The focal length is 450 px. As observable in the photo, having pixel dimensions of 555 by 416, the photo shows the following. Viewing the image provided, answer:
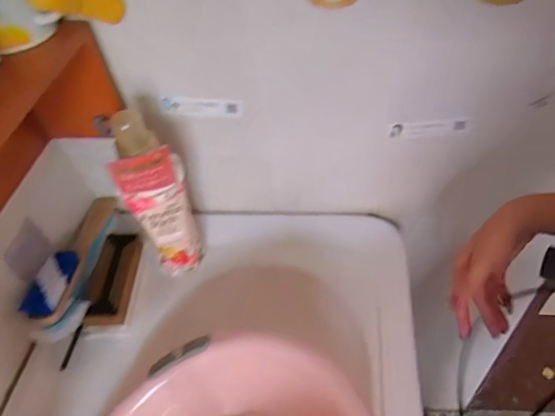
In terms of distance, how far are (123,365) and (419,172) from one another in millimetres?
477

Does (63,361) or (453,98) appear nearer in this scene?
(453,98)

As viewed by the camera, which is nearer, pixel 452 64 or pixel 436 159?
pixel 452 64

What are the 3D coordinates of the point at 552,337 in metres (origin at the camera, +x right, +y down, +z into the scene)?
(0.843, 0.399, 1.297)

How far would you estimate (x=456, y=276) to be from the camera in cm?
46.0

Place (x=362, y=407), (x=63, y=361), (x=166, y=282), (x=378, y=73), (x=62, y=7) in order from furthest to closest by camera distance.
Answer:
(x=166, y=282) > (x=63, y=361) > (x=378, y=73) > (x=62, y=7) > (x=362, y=407)

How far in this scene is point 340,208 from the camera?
680 millimetres

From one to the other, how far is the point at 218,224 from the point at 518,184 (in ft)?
1.46

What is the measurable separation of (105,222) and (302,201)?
29.2 centimetres

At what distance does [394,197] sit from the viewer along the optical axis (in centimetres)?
65.2

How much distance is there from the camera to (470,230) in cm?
66.3

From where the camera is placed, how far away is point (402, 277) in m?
0.64

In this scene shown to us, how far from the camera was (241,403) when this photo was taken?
1.782 ft

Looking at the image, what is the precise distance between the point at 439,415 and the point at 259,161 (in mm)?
1024

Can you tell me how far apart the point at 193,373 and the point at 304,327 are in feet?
0.60

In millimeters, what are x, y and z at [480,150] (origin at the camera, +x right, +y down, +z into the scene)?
(265, -75, 567)

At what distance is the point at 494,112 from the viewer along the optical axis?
1.712ft

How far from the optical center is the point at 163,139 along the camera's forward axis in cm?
61.4

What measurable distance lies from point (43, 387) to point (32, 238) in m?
0.18

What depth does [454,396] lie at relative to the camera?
1206 mm

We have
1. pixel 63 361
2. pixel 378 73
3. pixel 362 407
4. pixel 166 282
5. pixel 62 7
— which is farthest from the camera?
pixel 166 282

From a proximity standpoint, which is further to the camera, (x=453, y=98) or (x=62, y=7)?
(x=453, y=98)

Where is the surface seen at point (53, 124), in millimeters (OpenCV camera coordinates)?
(-269, -101, 565)
